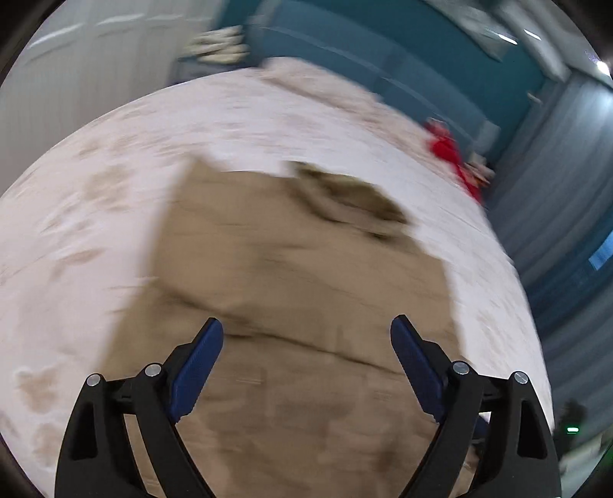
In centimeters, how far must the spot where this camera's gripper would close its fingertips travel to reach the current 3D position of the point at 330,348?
12.4

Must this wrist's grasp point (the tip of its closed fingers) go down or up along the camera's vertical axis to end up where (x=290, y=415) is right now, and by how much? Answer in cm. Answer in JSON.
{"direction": "down", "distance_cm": 10.3}

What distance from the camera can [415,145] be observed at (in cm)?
117.0

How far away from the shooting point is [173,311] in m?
0.196

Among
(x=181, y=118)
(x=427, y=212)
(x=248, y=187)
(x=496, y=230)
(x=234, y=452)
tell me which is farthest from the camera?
(x=496, y=230)

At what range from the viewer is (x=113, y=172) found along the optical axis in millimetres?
274

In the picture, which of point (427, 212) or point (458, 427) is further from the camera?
point (427, 212)

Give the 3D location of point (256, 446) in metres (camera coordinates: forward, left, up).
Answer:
(0.145, 0.041, -0.154)

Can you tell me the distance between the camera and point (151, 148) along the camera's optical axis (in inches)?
13.62

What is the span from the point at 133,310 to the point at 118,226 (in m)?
0.135

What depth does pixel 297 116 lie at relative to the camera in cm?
74.4

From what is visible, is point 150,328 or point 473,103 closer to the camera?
point 150,328

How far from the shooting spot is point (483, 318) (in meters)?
0.473

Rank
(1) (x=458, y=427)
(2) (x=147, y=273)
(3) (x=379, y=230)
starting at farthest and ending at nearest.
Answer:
(3) (x=379, y=230) > (2) (x=147, y=273) > (1) (x=458, y=427)

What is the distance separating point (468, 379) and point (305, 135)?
0.720m

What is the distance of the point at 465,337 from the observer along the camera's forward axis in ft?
1.294

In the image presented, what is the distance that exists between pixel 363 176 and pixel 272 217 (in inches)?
15.59

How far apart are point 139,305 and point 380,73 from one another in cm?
173.3

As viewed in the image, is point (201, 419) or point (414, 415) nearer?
point (201, 419)

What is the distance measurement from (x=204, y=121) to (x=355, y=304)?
21.26 inches

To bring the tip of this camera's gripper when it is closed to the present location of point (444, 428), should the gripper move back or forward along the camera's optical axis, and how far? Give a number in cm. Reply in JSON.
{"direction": "back", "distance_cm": 8.7}

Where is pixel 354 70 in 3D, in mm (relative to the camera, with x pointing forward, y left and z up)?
(1168, -303, 1215)

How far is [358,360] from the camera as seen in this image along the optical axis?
23.9 centimetres

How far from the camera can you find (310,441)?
16.1 centimetres

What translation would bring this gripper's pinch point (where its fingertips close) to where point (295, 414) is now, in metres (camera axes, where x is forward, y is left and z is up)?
(0.045, 0.011, -0.103)

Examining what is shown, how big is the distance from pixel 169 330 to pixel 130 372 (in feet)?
0.189

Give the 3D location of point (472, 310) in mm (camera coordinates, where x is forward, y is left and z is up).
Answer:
(468, -401, -128)
